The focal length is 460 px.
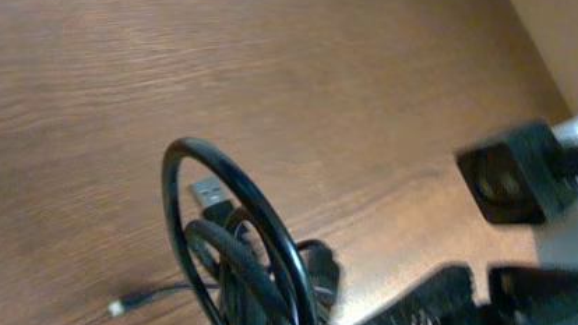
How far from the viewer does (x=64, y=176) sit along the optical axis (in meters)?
0.313

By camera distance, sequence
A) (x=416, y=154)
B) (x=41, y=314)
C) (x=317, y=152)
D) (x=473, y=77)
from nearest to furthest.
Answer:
1. (x=41, y=314)
2. (x=317, y=152)
3. (x=416, y=154)
4. (x=473, y=77)

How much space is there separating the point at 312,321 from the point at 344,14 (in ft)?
1.637

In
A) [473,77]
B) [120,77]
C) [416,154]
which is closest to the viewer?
[120,77]

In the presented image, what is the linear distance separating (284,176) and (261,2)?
0.624 feet

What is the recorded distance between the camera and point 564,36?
0.759m

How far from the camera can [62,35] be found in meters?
0.351

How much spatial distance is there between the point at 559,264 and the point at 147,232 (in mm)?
260

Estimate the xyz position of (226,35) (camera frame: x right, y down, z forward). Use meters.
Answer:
(-0.057, -0.118, 0.434)

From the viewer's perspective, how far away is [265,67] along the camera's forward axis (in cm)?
44.4

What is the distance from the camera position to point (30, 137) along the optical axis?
312 millimetres

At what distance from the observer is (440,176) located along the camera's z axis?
0.524m

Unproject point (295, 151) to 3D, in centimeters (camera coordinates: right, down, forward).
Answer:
(0.7, -1.0, 42.6)

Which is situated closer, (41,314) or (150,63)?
(41,314)

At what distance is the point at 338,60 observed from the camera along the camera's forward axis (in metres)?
0.503

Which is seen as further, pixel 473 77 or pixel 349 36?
pixel 473 77

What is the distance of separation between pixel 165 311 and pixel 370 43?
0.383 meters

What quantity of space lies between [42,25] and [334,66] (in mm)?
275

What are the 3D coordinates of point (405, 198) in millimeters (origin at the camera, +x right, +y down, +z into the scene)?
(126, 39, 481)

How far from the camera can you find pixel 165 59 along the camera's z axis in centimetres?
39.0

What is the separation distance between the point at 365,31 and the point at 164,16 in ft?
0.811

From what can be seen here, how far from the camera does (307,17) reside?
19.78 inches

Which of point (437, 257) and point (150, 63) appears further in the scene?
point (437, 257)
